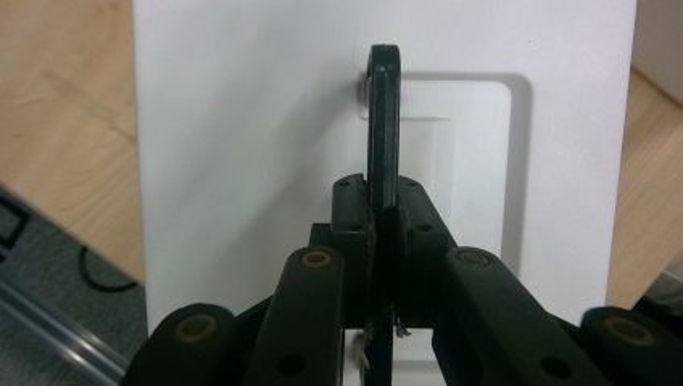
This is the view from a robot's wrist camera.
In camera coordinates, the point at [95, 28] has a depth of 22.9 centimeters.
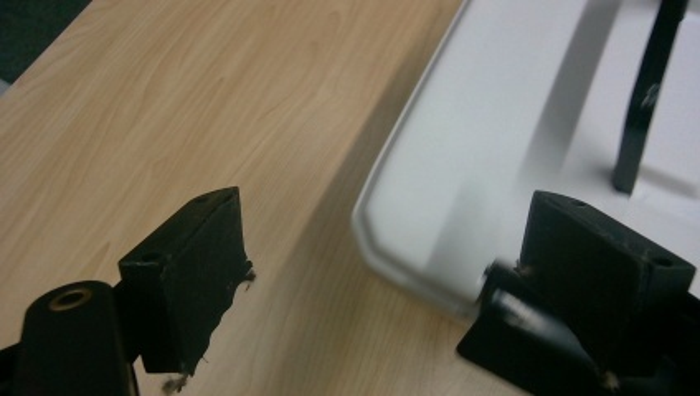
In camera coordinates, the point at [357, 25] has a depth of 35.5 centimeters.
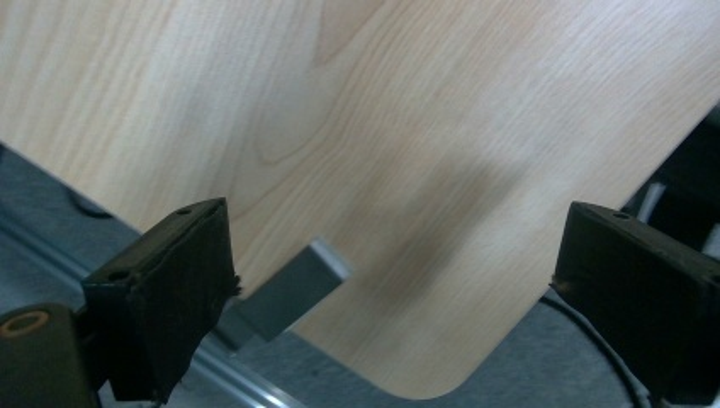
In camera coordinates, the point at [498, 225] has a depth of 13.8 centimeters.
